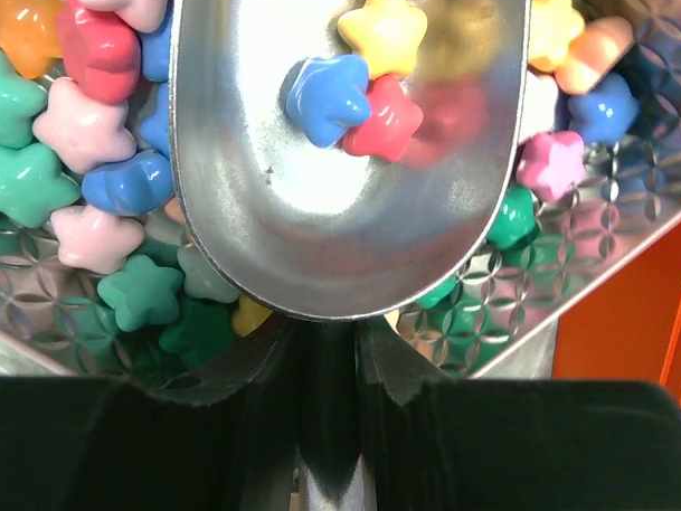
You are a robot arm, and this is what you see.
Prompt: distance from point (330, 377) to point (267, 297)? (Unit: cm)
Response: approx 2.6 cm

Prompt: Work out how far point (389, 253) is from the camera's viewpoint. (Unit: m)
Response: About 0.121 m.

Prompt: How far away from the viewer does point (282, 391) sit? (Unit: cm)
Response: Depth: 8.6 cm.

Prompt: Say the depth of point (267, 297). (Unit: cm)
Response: 10.2 cm or so.

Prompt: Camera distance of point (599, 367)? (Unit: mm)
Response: I'd estimate 180 mm.

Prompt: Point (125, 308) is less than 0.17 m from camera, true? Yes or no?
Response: Yes.

